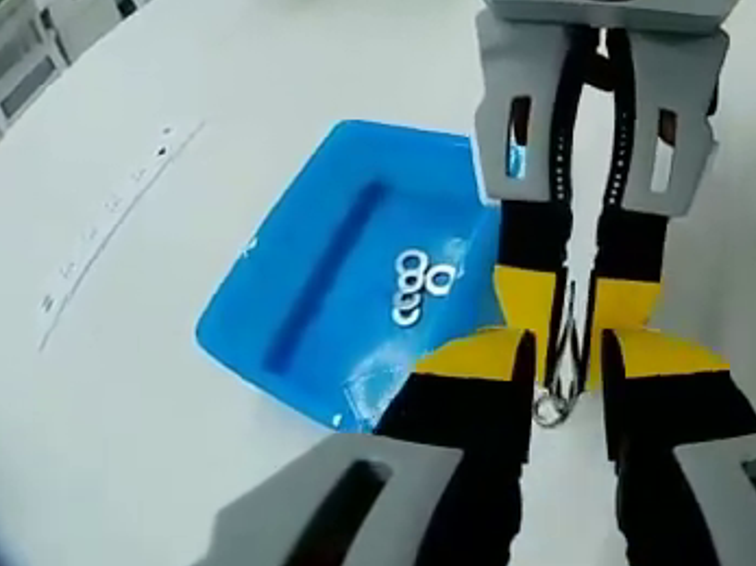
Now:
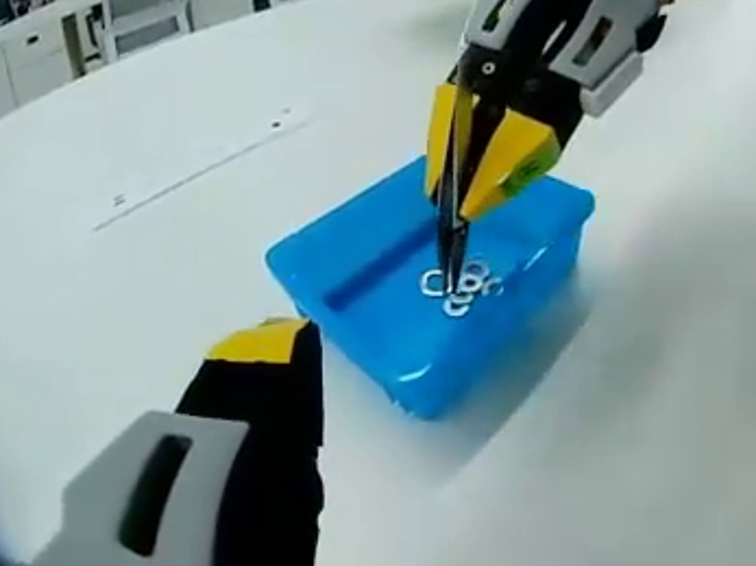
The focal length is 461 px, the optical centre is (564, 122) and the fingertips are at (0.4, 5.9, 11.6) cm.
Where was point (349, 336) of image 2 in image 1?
[298, 391]
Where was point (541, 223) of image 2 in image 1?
[463, 184]
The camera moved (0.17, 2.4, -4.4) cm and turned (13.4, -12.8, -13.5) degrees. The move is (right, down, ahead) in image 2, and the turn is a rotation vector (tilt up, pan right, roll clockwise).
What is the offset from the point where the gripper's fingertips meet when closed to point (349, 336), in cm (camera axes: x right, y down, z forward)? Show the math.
Match in image 1: (298, 391)
Lens distortion: too large to triangulate
Estimated depth ≈ 17.3 cm
Right of the camera ≈ -9.6 cm
Down from the camera ≈ 9.5 cm
Offset = (right, down, depth) − fingertips = (-9.6, 9.5, 17.3) − (0.4, 5.9, 11.6) = (-10.0, 3.6, 5.7) cm
If I closed now, would that point be between the fingertips? no
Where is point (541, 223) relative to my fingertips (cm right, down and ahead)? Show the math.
Match in image 1: (463, 184)
Lens distortion: small
Corrected for the turn = (463, 184) rotated by (-13.4, 12.8, 13.5) degrees = (540, 281)
Parallax in y = 281 − 223 = 58 px
Pixels from centre = 281 − 122 = 159 px
Depth = (focal length × move down − pixels from centre × move ahead) ÷ parallax = (461 × 2.4 − 159 × (-4.4)) ÷ 58 = (1106.4 − (-699.6)) ÷ 58 = 1806 ÷ 58 = 31.1 cm
Right of the camera = (x − centre x) × depth ÷ focal length = (541 − 564) × 31.1 ÷ 461 = -1.6 cm
Down from the camera = (y − centre y) × depth ÷ focal length = (223 − 122) × 31.1 ÷ 461 = 6.8 cm
Offset = (right, down, depth) − fingertips = (-1.6, 6.8, 31.1) − (0.4, 5.9, 11.6) = (-2.0, 0.9, 19.5) cm
If I closed now, would that point be between the fingertips? no
